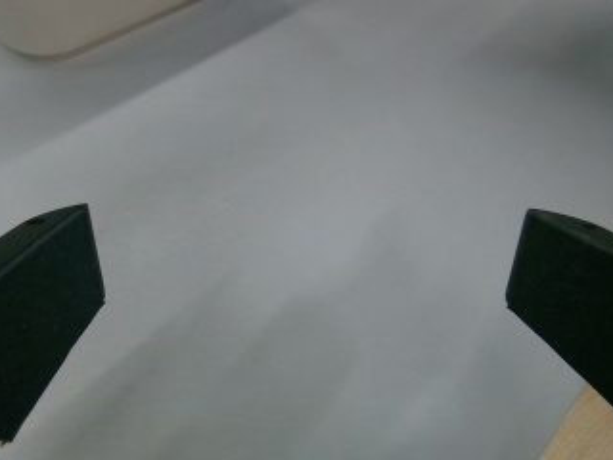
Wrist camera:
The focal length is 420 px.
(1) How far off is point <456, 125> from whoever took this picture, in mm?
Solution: 187 millimeters
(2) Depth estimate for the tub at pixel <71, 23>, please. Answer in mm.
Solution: 163 millimeters
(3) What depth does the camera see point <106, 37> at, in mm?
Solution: 186 millimeters
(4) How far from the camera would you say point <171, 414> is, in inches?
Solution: 4.4 inches
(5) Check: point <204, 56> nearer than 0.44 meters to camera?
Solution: Yes
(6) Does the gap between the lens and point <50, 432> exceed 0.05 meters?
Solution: Yes
